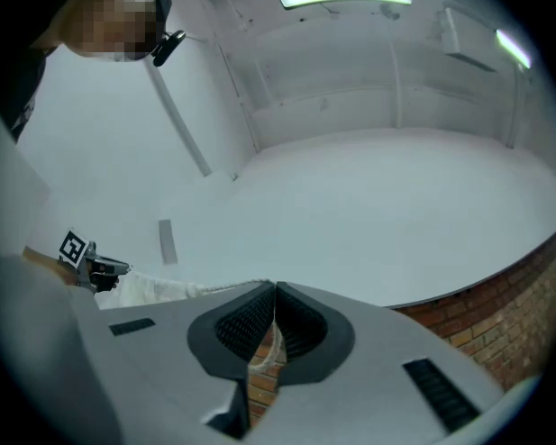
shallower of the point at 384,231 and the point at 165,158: the point at 384,231
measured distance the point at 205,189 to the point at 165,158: 32.6 cm
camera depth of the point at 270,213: 69.1 cm
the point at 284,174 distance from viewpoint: 94.9 cm
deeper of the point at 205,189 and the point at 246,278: the point at 205,189
